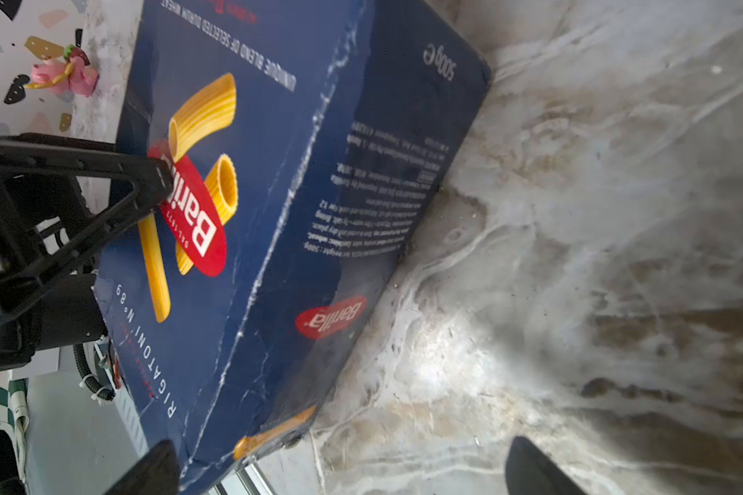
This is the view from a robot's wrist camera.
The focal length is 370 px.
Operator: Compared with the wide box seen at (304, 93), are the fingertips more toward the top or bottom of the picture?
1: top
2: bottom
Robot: 2
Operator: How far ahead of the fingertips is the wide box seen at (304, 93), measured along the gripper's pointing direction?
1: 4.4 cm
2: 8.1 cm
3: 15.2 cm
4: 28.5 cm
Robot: 1
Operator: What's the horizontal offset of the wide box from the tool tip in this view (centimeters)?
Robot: Left: 1.1 cm
